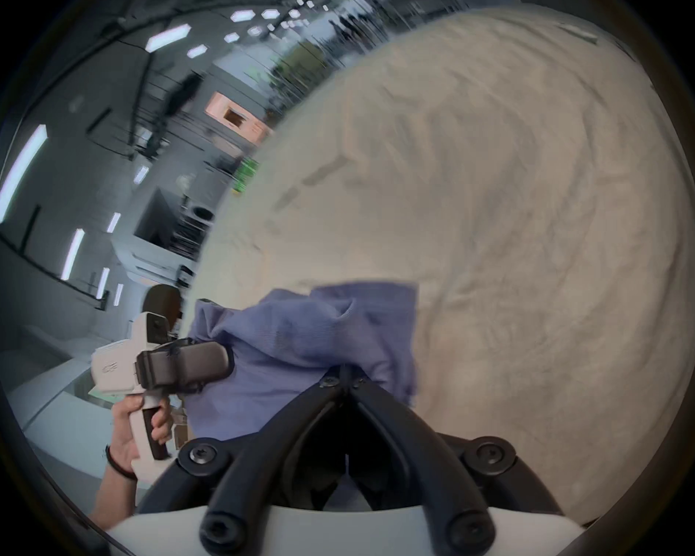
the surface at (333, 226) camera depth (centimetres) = 22.4
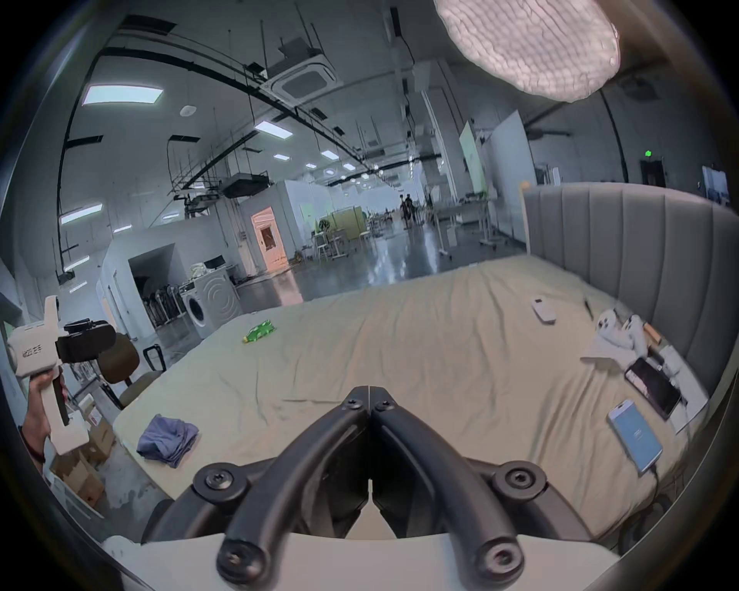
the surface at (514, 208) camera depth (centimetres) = 268.5
